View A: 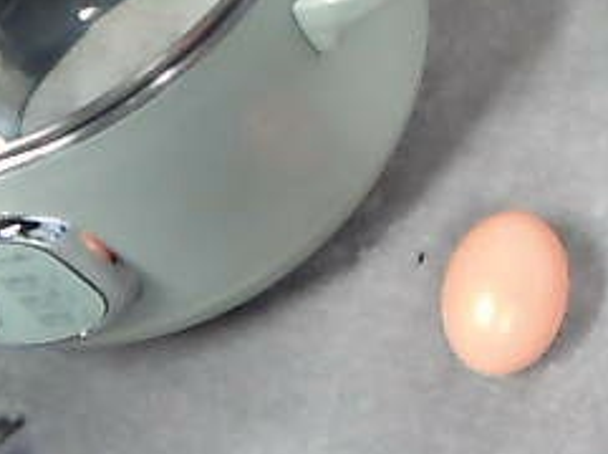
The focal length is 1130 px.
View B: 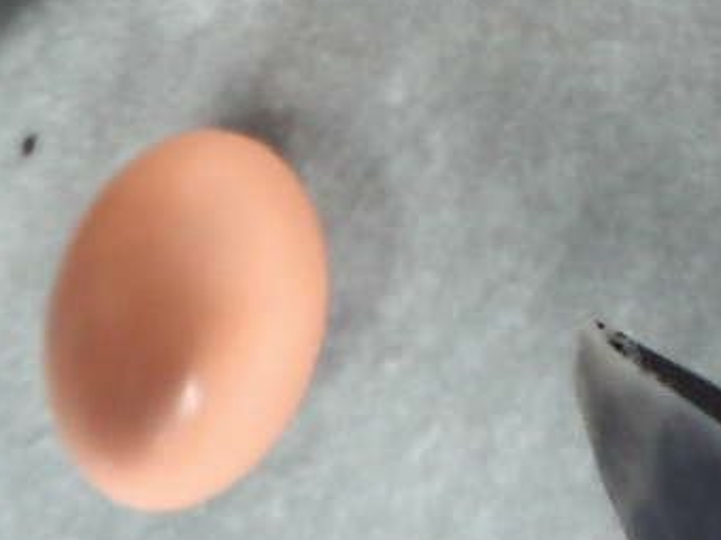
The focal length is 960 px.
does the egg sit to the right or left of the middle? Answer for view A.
Right.

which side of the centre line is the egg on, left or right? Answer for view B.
Left.

